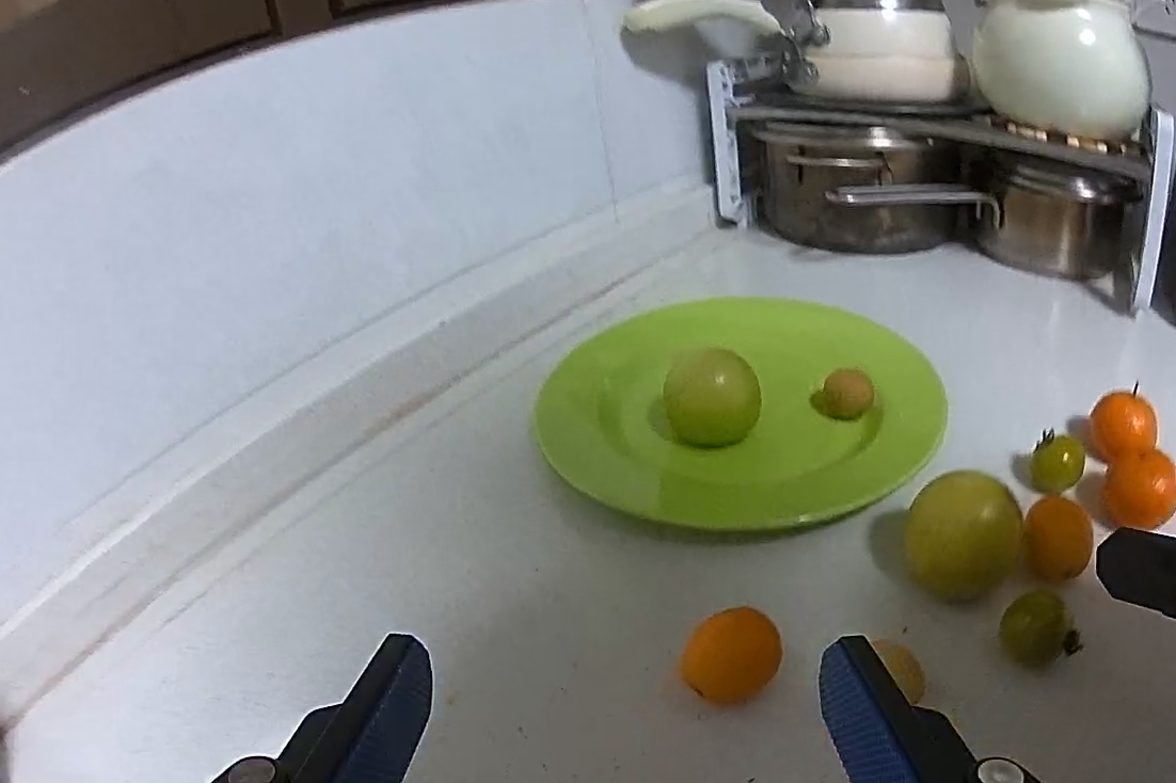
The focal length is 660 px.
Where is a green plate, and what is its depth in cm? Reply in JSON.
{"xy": [590, 433], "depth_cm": 33.6}
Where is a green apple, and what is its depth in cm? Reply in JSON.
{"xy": [709, 395], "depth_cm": 30.9}
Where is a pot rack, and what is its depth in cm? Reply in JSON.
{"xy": [939, 125], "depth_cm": 41.6}
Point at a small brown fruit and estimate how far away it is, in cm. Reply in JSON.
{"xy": [845, 395], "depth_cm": 32.0}
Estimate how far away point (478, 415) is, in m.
0.395
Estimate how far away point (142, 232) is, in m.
0.249
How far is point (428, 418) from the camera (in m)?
0.401
